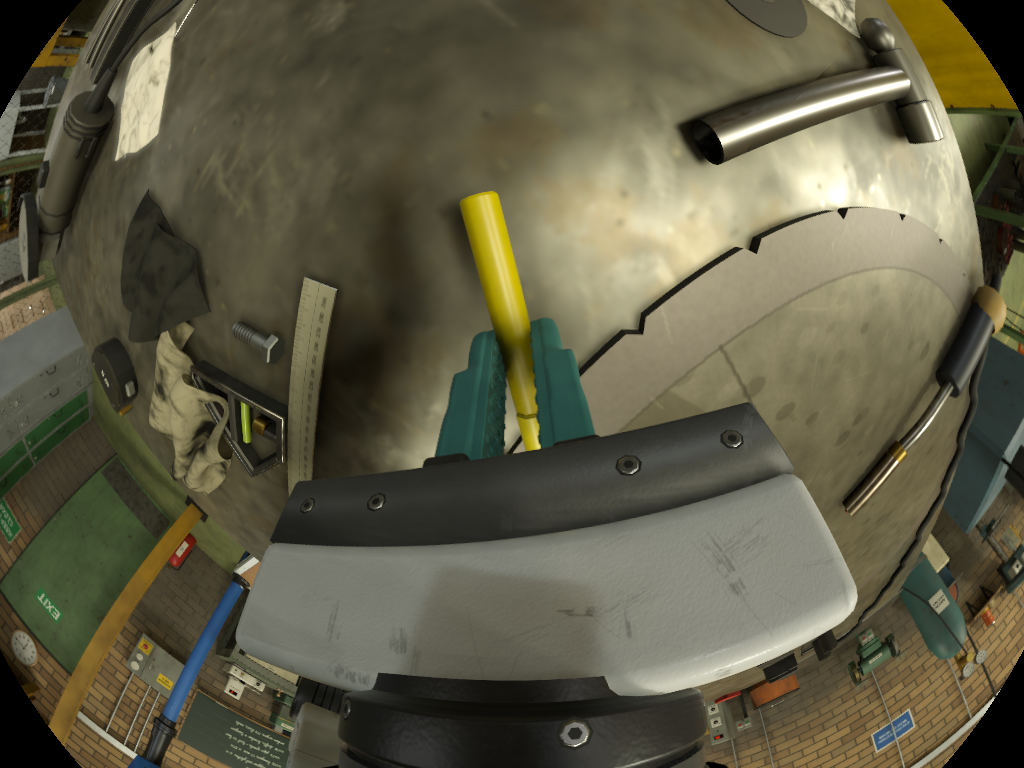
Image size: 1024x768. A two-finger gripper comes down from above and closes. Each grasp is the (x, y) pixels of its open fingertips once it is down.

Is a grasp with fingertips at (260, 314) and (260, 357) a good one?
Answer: Yes

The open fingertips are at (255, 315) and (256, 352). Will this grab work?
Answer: Yes

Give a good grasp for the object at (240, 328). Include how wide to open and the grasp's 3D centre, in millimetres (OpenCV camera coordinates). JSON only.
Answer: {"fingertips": [[265, 364], [269, 311]], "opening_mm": 42, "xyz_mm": [-170, -31, 198]}

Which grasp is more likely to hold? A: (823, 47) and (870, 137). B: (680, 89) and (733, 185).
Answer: A

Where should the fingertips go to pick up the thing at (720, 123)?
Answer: [[806, 66], [844, 131]]

